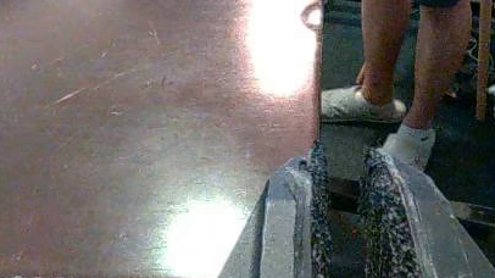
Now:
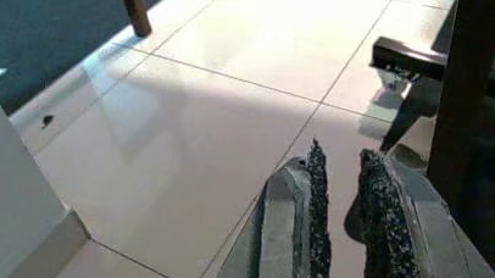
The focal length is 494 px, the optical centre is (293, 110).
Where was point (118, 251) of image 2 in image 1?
out of view
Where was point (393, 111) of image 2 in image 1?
hidden
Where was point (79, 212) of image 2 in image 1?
out of view
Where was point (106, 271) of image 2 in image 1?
out of view
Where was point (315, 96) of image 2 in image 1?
hidden
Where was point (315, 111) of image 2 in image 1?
hidden
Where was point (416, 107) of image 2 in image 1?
hidden
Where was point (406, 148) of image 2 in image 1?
out of view
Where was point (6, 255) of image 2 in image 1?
out of view
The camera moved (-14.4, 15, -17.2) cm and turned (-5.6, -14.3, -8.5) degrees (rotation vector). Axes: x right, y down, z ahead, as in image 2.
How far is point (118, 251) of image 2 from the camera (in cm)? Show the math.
In image 1: out of view, so can't triangulate
Depth ≈ 102.0 cm
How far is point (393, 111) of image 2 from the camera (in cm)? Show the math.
In image 1: hidden, so can't triangulate
Depth ≈ 128.6 cm
